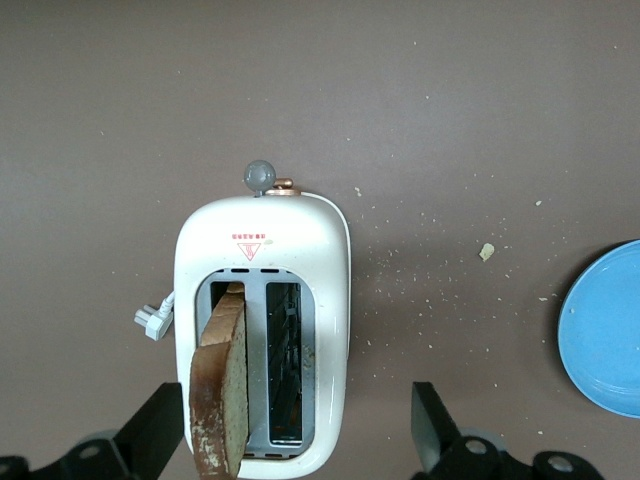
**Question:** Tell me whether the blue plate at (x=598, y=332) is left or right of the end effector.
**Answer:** right

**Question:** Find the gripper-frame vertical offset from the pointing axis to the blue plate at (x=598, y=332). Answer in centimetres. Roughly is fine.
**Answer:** 6 down

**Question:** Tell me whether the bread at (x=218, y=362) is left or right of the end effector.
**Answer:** left

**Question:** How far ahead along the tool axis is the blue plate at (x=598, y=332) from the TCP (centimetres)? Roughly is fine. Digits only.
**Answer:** 26

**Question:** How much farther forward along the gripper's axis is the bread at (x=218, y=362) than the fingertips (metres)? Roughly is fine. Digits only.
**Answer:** 0.06

